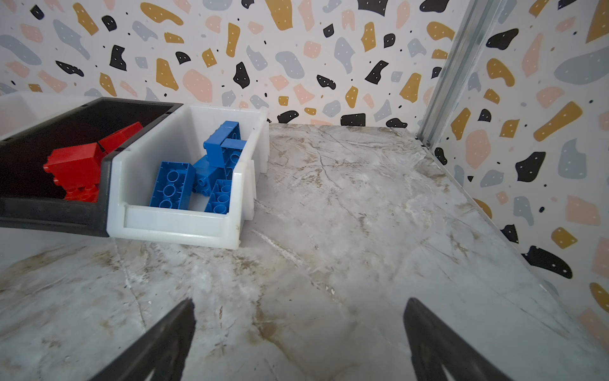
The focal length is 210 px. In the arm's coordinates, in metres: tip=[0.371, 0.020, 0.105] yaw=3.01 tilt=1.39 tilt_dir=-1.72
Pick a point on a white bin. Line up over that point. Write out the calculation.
White bin: at (174, 140)
Spot straight below the gripper: (290, 376)
Offset right in the image ≈ -0.151 m
Offset up in the image ≈ 0.203 m
Image right, in the arm's axes = (cos(yaw), sin(yaw)) = (cos(3.01), sin(3.01)) = (-0.991, 0.131)
Image up, in the arm's axes = (-sin(yaw), cos(yaw)) = (-0.131, -0.991)
Move = offset right * image right + offset up * image up = -0.151 * (-0.991, 0.131) + 0.203 * (-0.131, -0.991) = (0.123, -0.221) m
New position = tip + move = (0.371, 0.020) + (0.123, -0.221) = (0.494, -0.201) m
Distance to move = sqrt(0.123^2 + (-0.221)^2) = 0.253 m
Lined up to begin with (within 0.02 m)? 0.253 >= 0.02, so no
